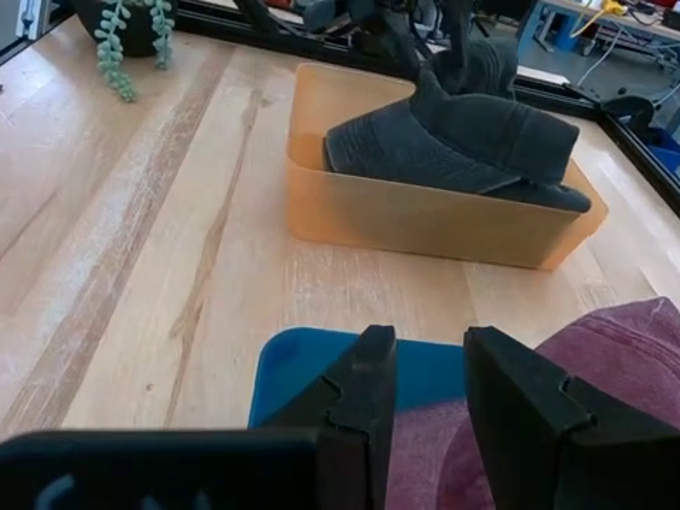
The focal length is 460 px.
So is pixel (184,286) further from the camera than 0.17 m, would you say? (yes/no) yes
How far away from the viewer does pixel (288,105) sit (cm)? about 51.0 cm
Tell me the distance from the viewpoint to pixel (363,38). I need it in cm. about 61.7 cm
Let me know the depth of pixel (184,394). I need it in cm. about 24.8 cm
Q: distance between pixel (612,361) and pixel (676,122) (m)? about 3.400 m
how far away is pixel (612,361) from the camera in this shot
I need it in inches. about 6.2 in
